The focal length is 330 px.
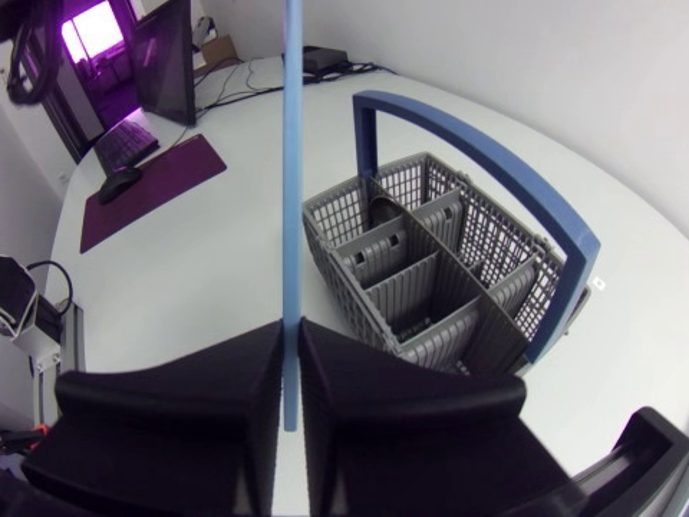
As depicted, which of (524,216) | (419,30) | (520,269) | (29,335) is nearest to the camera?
(520,269)

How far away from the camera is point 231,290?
0.39 meters

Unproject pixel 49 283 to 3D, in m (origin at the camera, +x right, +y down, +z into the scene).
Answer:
(-0.570, 0.060, 0.444)

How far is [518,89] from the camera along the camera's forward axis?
0.54 metres

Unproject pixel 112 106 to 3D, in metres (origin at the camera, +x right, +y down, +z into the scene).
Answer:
(-3.009, -2.017, 3.174)

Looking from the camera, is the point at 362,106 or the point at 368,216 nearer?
the point at 362,106

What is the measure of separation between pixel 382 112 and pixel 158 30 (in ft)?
2.42

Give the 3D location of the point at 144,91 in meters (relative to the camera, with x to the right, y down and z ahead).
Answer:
(-0.752, -0.648, 0.962)

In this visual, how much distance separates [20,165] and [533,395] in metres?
2.76

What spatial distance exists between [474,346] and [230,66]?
4.764 feet

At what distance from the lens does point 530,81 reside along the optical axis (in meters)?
0.50

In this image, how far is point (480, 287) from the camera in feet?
0.69

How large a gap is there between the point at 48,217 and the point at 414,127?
248.3cm

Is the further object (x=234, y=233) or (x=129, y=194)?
(x=129, y=194)

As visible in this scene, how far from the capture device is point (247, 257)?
42.3cm

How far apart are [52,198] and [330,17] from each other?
2428 mm

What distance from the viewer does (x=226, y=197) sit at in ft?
1.71

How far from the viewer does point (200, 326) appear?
1.174ft

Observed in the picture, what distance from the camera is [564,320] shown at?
0.479 ft

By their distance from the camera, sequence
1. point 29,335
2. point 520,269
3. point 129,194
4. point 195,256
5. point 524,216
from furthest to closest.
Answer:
point 129,194
point 195,256
point 524,216
point 29,335
point 520,269

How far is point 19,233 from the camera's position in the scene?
1214 mm

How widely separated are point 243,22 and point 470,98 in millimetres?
1427

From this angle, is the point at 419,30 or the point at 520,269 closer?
the point at 520,269
